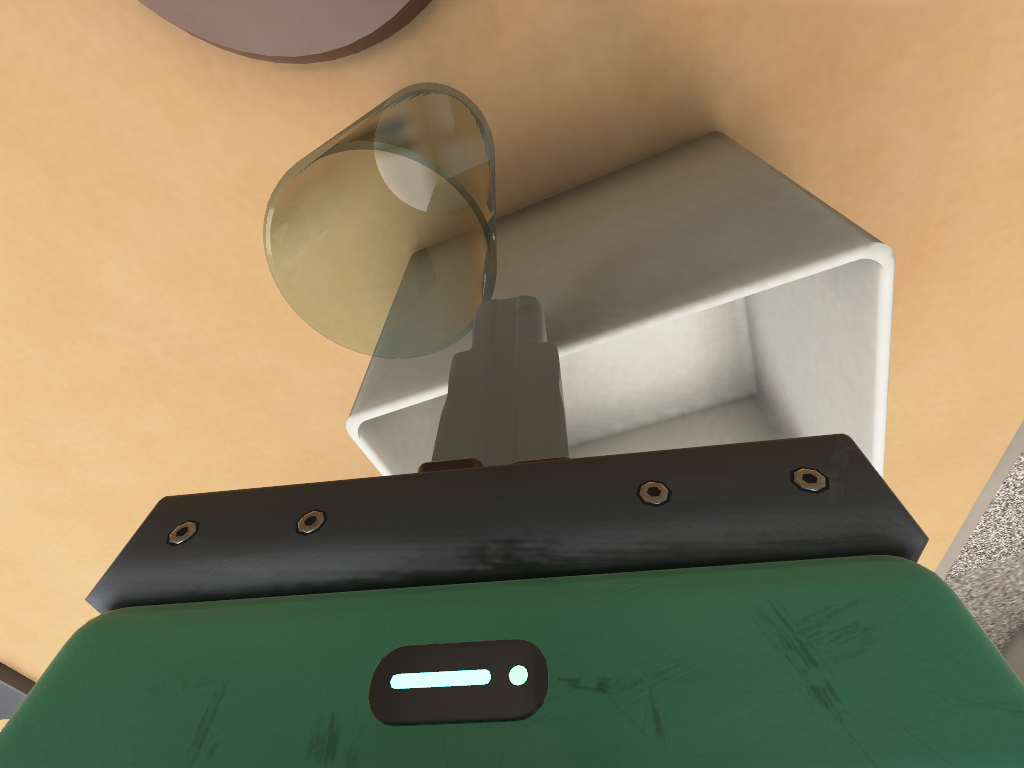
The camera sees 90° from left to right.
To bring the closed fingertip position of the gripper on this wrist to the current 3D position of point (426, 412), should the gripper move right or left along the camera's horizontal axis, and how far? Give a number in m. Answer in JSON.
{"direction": "left", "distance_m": 0.045}

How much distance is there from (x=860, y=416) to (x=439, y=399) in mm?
203

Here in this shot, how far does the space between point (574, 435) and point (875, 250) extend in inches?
11.01

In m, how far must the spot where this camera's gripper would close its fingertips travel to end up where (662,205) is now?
0.114

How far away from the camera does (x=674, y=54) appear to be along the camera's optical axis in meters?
0.260

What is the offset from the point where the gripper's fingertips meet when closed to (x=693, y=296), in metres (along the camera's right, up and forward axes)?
(0.060, 0.010, 0.006)

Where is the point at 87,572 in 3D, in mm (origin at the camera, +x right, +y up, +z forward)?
(-456, -203, 548)

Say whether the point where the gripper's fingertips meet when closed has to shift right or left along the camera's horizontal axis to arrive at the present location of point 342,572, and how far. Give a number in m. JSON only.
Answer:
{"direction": "left", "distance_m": 0.023}

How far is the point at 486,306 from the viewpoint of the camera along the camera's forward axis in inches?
6.05

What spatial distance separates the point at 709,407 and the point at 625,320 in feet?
0.814

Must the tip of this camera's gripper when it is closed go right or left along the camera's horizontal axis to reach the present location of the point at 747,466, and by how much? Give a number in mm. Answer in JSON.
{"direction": "right", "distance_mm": 34}

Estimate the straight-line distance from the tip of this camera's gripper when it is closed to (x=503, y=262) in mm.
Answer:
98

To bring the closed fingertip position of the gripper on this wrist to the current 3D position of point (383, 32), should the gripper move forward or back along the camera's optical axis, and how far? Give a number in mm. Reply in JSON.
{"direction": "forward", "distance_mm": 71}

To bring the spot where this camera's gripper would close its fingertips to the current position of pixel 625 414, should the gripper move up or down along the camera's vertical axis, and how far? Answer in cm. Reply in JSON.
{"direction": "down", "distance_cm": 4.3}

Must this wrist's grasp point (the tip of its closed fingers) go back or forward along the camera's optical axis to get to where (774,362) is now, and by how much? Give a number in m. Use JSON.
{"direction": "forward", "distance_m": 0.150}

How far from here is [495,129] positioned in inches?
11.08

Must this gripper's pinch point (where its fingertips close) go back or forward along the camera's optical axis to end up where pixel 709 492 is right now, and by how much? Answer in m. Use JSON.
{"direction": "back", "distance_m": 0.094}

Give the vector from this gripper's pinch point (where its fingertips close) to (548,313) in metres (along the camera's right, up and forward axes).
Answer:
(0.014, 0.009, 0.034)

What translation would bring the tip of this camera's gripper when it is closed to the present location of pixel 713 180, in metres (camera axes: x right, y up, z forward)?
(0.091, 0.073, 0.067)

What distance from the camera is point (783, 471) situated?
0.071 m
